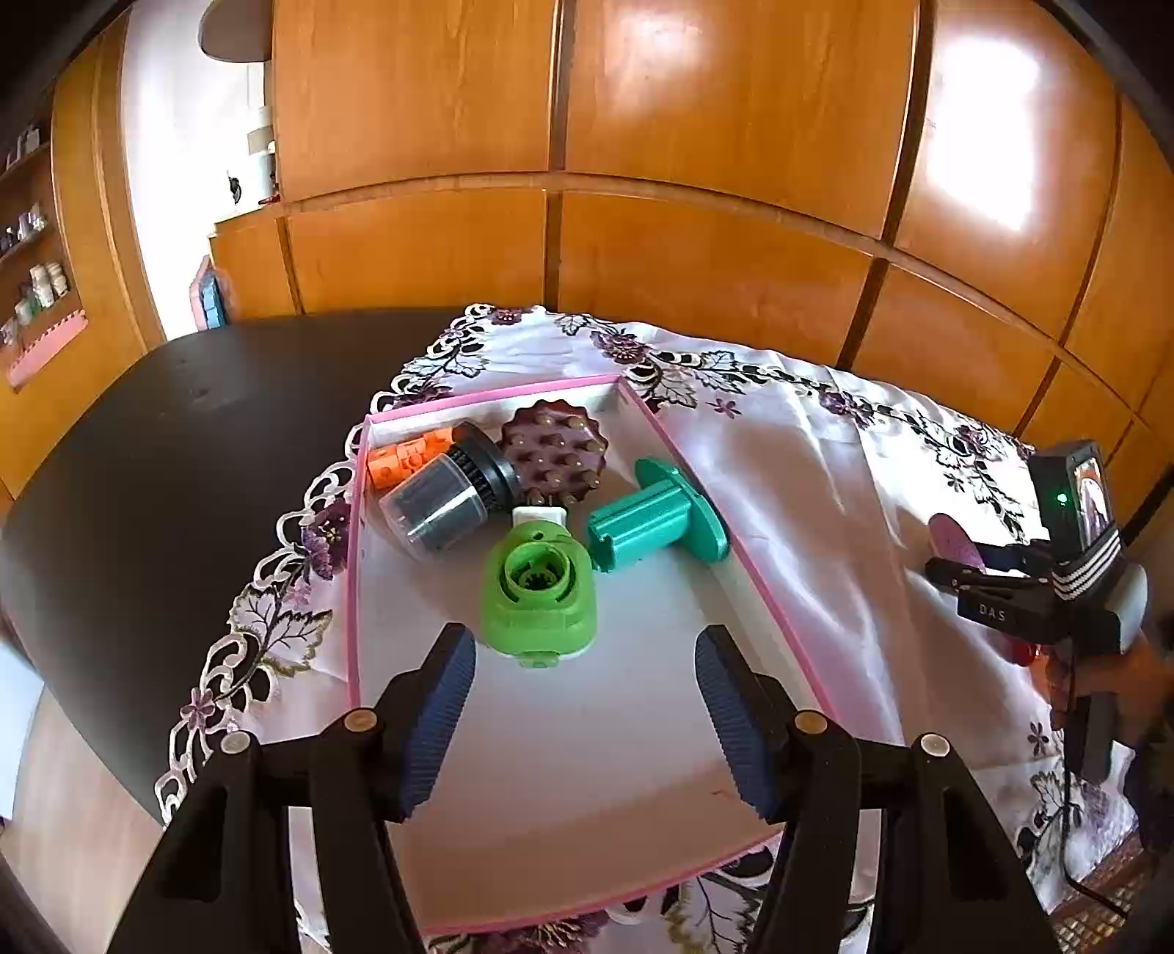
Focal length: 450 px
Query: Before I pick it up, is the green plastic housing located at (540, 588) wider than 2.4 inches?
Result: no
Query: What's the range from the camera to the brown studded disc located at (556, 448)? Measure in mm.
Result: 240 millimeters
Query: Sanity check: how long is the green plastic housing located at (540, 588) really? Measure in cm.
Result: 7 centimeters
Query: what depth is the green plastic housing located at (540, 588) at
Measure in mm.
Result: 194 millimeters
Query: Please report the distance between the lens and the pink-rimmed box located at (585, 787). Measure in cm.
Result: 16 centimeters
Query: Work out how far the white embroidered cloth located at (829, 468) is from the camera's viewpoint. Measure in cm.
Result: 32 centimeters
